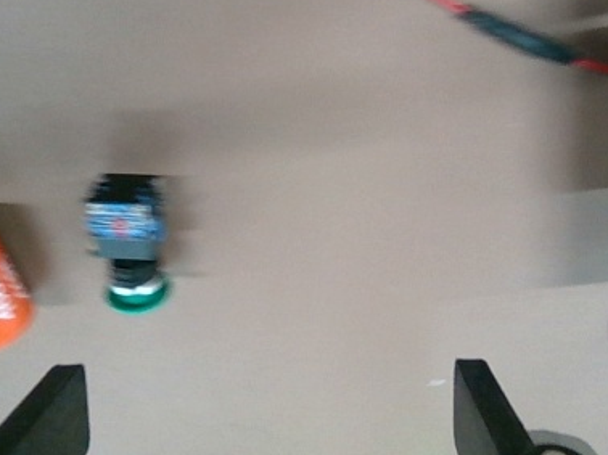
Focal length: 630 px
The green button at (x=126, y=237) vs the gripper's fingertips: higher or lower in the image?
The green button at (x=126, y=237) is higher in the image.
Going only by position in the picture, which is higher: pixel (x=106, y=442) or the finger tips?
The finger tips are higher in the picture.
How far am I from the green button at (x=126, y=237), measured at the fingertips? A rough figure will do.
The green button at (x=126, y=237) sits 8 in from the gripper's fingertips.
